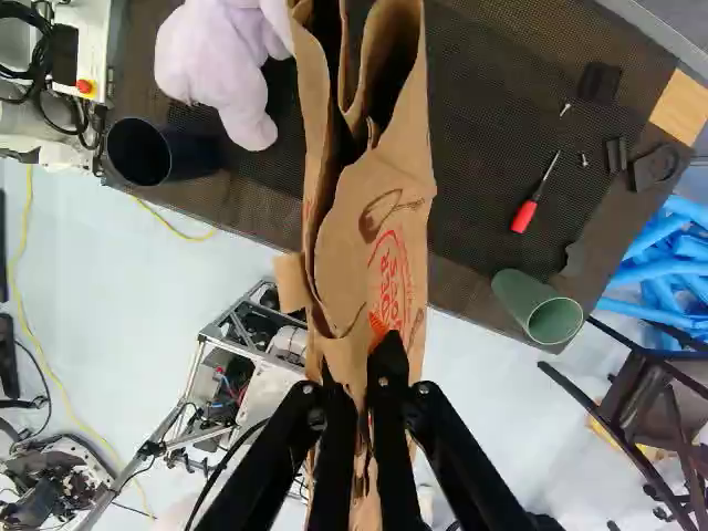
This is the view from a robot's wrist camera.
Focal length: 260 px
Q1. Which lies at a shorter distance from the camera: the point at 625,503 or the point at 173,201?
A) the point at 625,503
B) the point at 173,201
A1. B

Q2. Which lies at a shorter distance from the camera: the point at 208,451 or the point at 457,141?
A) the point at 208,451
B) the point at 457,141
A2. B

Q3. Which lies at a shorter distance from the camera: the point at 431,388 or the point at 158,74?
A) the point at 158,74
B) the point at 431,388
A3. B

